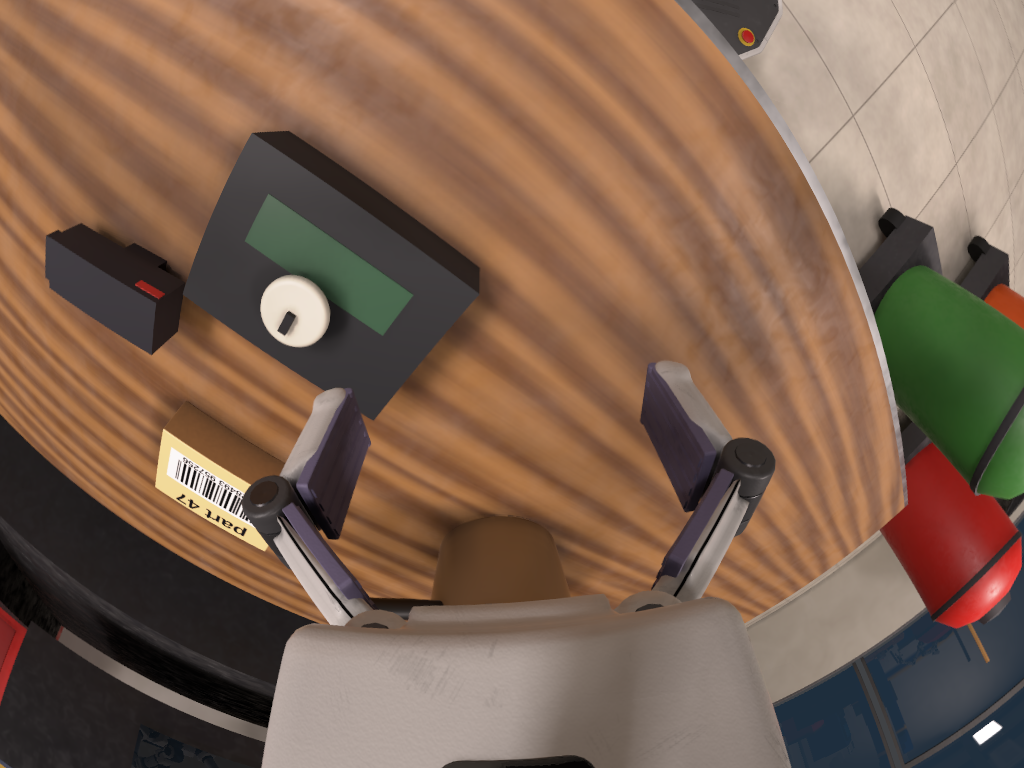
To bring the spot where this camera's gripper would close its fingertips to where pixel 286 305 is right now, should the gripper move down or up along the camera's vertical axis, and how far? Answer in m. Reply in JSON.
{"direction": "up", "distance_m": 0.054}

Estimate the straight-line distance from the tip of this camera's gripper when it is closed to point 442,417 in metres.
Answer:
0.246

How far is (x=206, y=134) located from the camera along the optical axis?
21.2 cm

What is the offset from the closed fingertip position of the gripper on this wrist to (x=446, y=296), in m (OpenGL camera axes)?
(-0.038, 0.061, -0.116)

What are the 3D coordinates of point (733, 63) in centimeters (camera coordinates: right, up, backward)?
(16.6, 24.0, -21.1)

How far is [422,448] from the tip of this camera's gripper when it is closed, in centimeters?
27.6

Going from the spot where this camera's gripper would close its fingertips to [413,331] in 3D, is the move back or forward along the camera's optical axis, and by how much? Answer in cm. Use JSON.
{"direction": "forward", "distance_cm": 12.8}

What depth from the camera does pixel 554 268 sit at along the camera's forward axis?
30.2cm

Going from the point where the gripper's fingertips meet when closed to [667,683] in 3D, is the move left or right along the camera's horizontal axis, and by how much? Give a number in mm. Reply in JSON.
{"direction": "right", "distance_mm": 23}

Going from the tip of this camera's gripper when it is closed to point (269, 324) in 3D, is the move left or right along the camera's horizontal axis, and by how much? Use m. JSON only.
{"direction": "left", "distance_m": 0.150}

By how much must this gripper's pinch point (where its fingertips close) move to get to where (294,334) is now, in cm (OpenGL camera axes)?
(-13.4, 3.8, -9.8)

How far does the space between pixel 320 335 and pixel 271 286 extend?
0.044 metres

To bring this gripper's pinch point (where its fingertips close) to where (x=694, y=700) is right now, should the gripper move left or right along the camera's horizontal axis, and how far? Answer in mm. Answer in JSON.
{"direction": "right", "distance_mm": 26}

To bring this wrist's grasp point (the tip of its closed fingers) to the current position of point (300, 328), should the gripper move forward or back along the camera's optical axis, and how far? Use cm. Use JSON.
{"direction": "forward", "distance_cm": 9.6}

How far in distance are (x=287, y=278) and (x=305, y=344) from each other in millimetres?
44

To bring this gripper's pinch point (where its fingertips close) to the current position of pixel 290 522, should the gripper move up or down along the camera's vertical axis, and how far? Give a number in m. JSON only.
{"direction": "down", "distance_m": 0.026}

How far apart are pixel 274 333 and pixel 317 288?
0.143 ft

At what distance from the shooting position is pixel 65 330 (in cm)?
27.5

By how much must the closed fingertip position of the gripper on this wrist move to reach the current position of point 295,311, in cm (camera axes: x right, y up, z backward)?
(-12.9, 5.1, -8.9)

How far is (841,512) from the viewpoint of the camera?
56.4 centimetres
